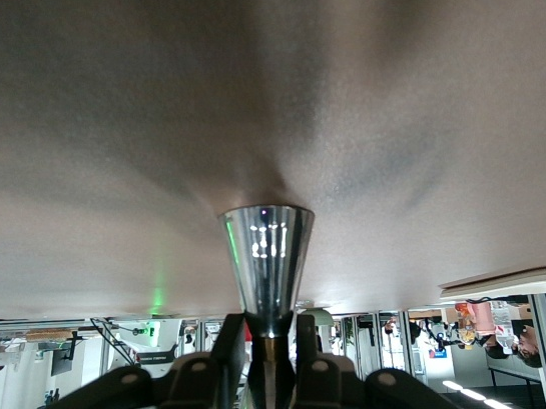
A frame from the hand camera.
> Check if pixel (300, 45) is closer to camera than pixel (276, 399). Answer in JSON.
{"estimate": true}
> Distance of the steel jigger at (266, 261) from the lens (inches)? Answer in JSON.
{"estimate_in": 5.6}
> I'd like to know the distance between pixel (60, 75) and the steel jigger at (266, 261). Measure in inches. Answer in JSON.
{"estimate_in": 3.7}
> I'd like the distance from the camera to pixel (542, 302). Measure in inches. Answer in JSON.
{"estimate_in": 29.5}
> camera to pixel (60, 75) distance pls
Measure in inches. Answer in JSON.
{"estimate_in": 2.7}
